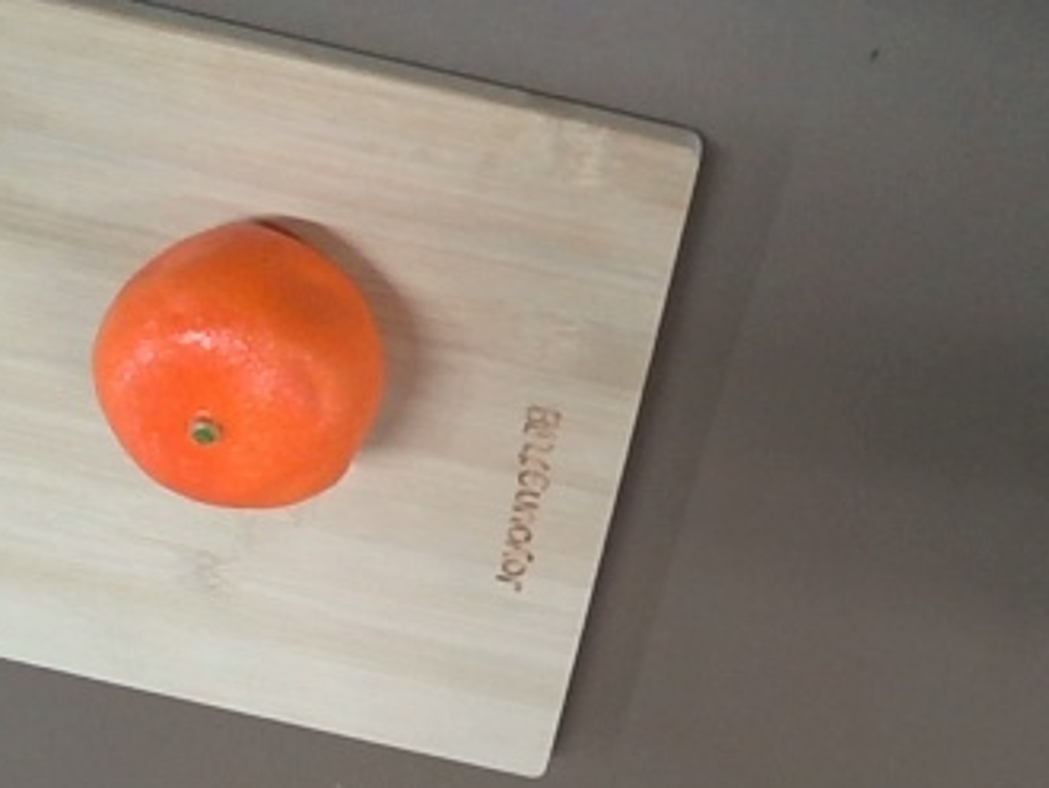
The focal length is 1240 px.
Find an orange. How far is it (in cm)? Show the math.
Position in the image: (236, 354)
Edges: (113, 302), (366, 429)
Apparent size = sqrt((366 - 113)^2 + (429 - 302)^2) = 283 px
Physical size: about 7.1 cm
Depth = focal length * physical size / apparent size = 1240 * 7.1 / 283 = 31.1 cm
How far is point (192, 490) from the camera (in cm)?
33.4
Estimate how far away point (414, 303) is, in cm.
35.0
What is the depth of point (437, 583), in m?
0.410
